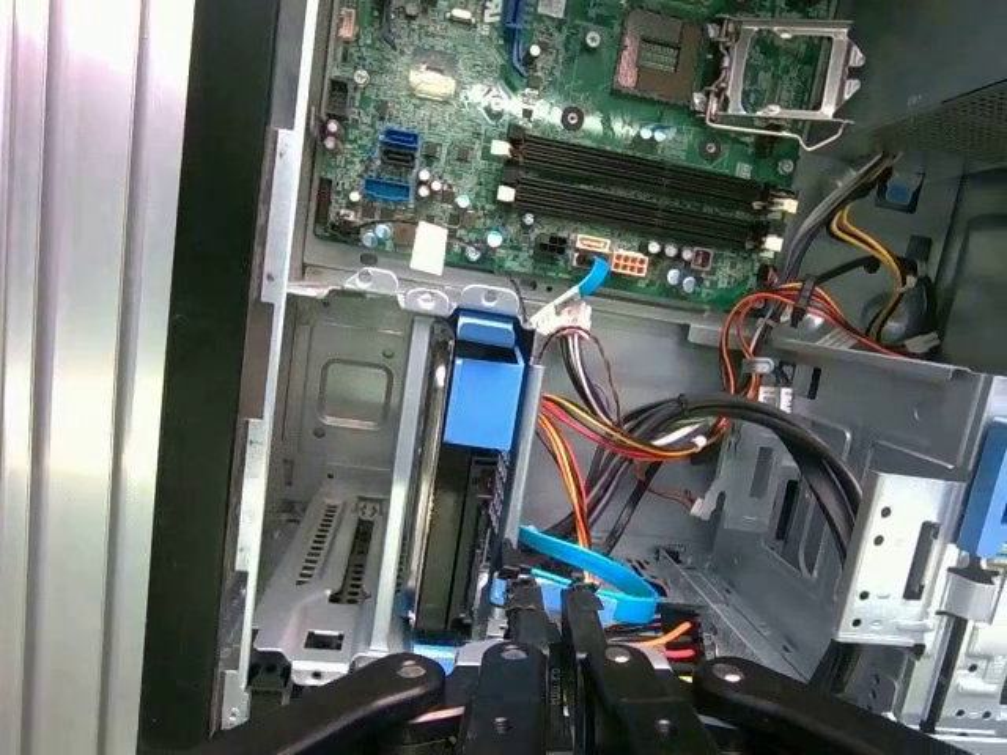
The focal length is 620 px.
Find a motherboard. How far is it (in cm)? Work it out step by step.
Position in the image: (505, 137)
Endpoints: (323, 99), (797, 157)
Size in the image = sqrt((797 - 323)^2 + (157 - 99)^2) = 478 px
Actual size: about 25.3 cm
Depth = focal length * actual size / size in the image = 620 * 25.3 / 478 = 32.8 cm
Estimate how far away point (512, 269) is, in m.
0.33
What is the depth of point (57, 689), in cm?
35.3
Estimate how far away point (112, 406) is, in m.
0.33
